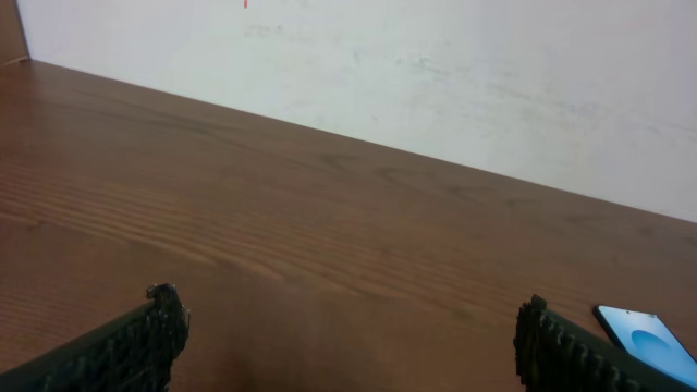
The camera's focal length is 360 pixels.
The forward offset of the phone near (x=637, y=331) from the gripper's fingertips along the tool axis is 7.4 inches.
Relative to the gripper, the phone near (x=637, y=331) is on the right.
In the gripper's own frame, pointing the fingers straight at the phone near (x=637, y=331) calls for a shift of 11.4 inches right and 8.1 inches down.
